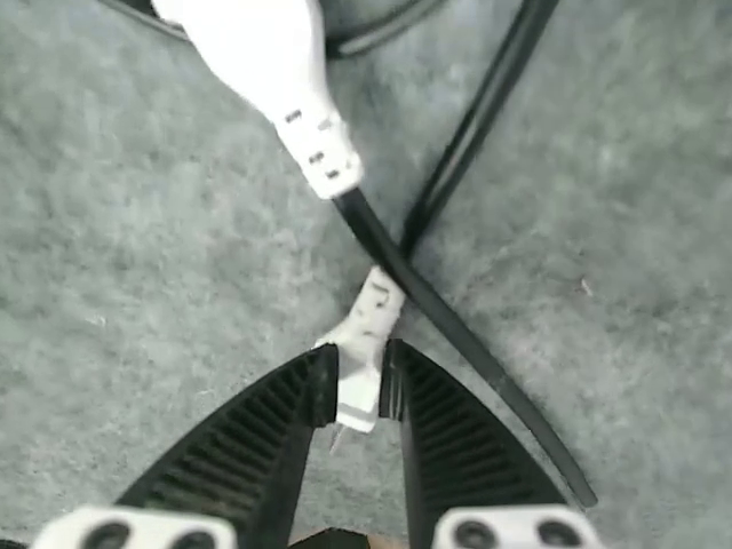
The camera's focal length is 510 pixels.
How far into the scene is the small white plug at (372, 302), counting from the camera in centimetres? 11.8 cm.
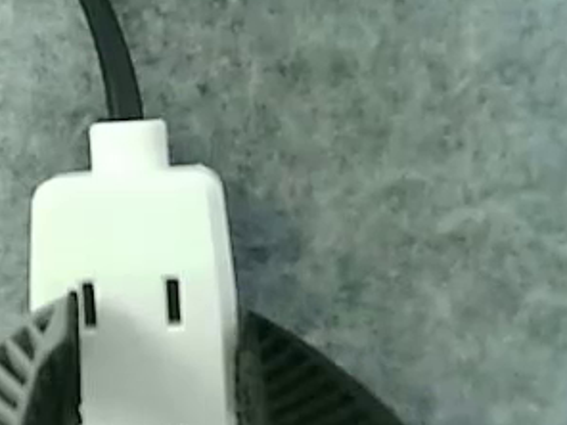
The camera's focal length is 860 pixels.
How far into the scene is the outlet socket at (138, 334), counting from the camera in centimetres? 12.1 cm.
